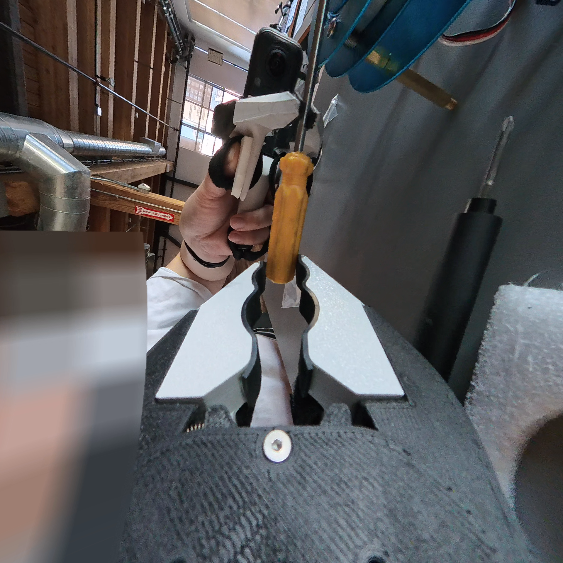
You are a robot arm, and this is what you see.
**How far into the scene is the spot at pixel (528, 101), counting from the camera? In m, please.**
around 0.095 meters

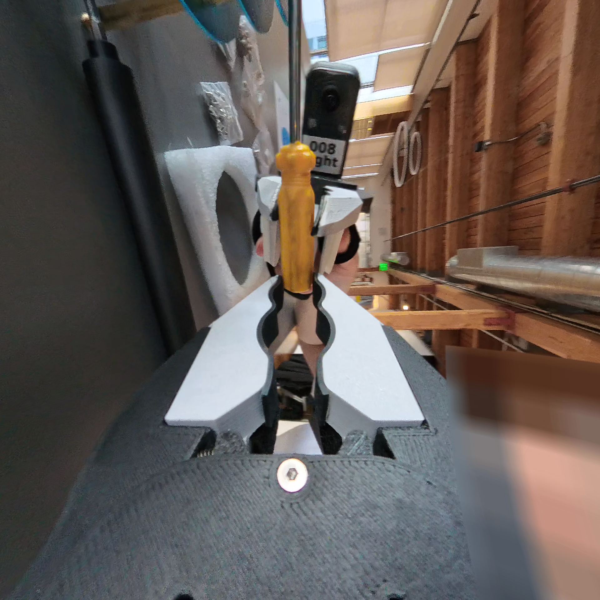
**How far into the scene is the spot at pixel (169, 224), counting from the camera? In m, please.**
around 0.115 meters

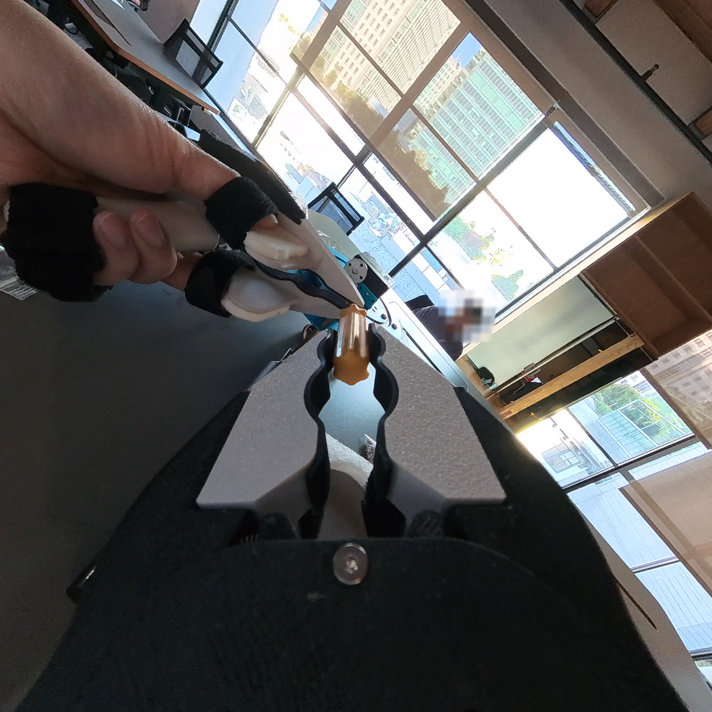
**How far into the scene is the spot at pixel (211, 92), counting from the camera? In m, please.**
around 3.909 meters

